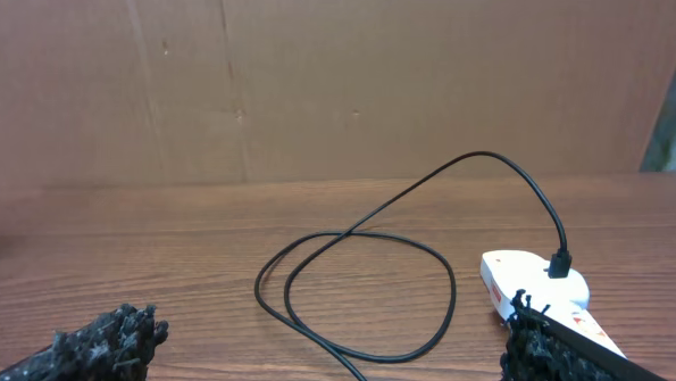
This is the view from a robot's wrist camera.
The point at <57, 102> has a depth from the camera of 60.4 cm.
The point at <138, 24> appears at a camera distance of 54.9 cm.
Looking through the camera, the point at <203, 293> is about 38.6 cm away.
